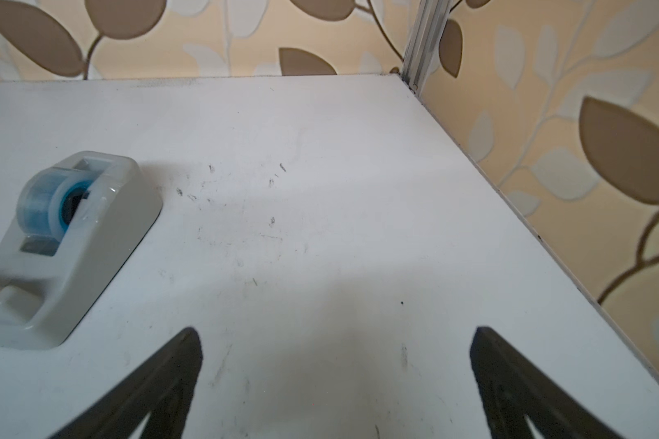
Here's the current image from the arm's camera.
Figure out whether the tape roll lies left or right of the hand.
left

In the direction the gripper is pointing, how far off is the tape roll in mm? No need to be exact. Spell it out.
one hundred three millimetres

